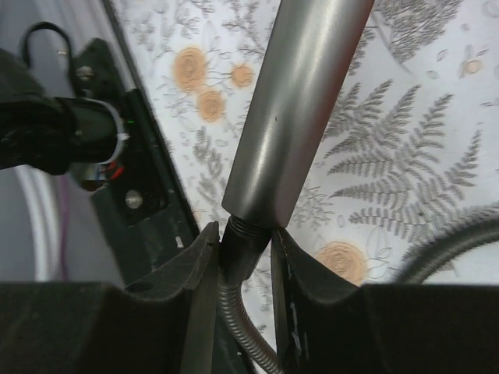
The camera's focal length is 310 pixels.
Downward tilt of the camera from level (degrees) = 62
